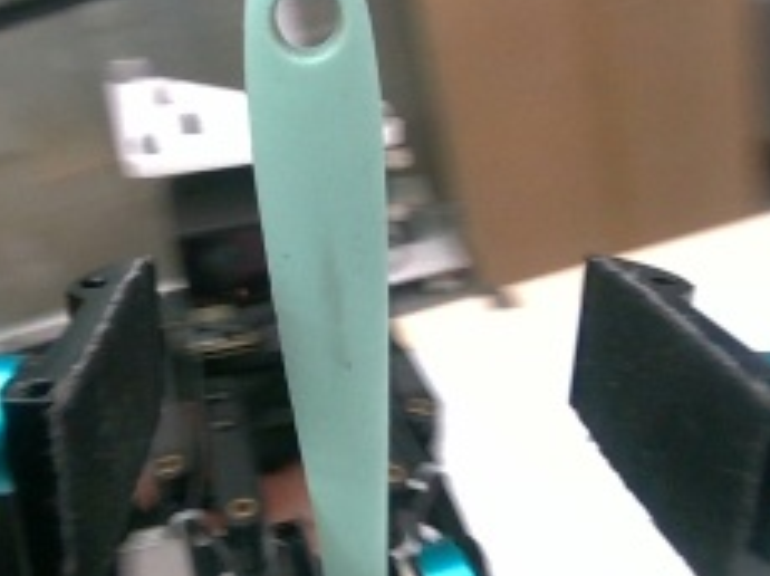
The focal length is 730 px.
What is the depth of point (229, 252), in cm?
17.7
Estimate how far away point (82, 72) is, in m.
2.285
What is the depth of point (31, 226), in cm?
247.0
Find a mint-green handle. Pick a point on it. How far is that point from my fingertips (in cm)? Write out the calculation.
Where the fingertips would meet: at (352, 335), depth ≈ 11.2 cm
Mint-green handle: at (313, 88), depth ≈ 8.8 cm
Forward = object depth - fingertip depth = 8.8 - 11.2 = -2.4 cm
Right of the fingertips ≈ -0.7 cm
Down from the fingertips ≈ -3.2 cm
Distance = sqrt(forward^2 + right^2 + down^2) = sqrt((-2.4)^2 + (-0.7)^2 + (-3.2)^2) = 4.1 cm
